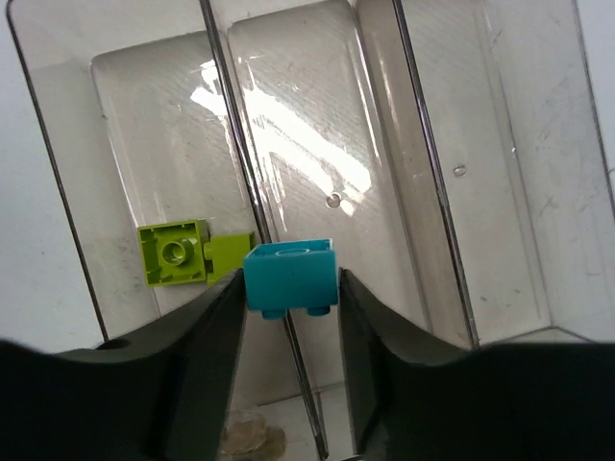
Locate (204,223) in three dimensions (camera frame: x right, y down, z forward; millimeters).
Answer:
(-56, -7, 205)

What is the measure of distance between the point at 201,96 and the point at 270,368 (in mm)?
166

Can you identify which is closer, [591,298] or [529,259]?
[591,298]

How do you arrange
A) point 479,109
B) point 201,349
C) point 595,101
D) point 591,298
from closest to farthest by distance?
point 201,349, point 595,101, point 591,298, point 479,109

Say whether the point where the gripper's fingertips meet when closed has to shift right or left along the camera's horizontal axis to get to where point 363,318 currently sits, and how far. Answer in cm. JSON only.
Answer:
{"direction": "right", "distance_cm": 2.1}

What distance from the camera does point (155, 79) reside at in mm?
213

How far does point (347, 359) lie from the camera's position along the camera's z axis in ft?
0.410

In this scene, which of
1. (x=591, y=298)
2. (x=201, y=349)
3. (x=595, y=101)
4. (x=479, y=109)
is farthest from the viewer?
(x=479, y=109)

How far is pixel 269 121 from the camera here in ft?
0.716

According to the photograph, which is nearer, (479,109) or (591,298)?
(591,298)

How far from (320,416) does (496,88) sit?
21.5cm

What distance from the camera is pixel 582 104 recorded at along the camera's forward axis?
17.2 cm

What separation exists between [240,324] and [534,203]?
19.3 cm

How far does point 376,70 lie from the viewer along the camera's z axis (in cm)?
21.9

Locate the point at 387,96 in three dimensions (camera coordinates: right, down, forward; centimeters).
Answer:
(4.7, -8.2, 22.1)

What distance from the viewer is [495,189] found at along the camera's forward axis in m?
0.228

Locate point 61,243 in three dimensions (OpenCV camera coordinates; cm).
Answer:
(-14.3, 0.4, 21.7)

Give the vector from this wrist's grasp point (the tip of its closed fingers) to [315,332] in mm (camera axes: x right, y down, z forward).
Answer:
(11, 42, 78)

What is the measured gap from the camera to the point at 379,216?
22.5 centimetres

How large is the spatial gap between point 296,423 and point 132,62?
22.0cm

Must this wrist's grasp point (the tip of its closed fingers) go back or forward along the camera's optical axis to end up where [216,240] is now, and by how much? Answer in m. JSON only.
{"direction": "forward", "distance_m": 0.038}

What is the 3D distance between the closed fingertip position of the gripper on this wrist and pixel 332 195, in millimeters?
87

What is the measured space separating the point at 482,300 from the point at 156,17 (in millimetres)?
255

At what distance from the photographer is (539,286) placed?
0.233 metres

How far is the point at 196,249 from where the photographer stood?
0.197 metres

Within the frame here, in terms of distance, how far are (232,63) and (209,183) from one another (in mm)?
70

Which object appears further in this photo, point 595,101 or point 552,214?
point 552,214
